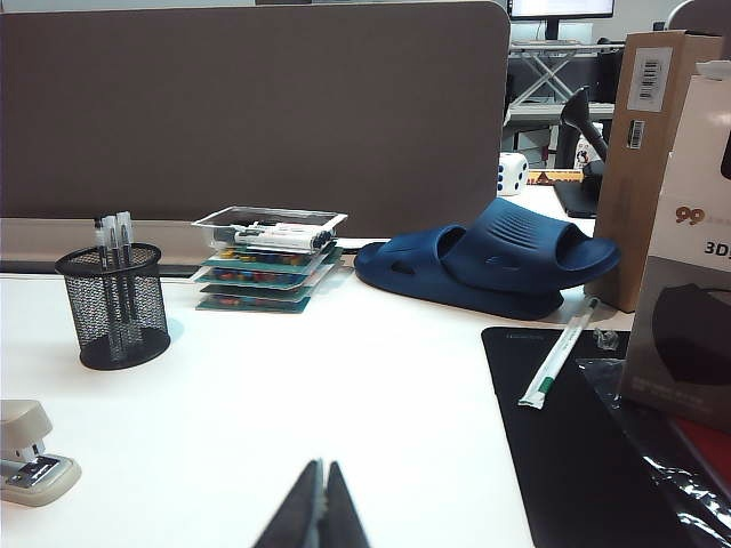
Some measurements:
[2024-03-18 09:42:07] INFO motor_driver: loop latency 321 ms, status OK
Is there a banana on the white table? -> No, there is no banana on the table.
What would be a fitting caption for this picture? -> A gripper reaches over a white desk scattered with office items and a pair of blue slippers.
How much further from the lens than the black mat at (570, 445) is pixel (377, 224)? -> 0.412 meters
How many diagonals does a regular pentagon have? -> Five diagonals
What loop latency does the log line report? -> The log line reports a loop latency of 321 ms.
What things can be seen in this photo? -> In view are a mesh pen holder with pens, a stapler, a stack of clear cases, blue slippers, a large die, a black mat, a wrapped stick and some boxes.
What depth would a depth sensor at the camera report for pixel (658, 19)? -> 3.790 meters
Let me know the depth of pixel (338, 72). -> 0.715 meters
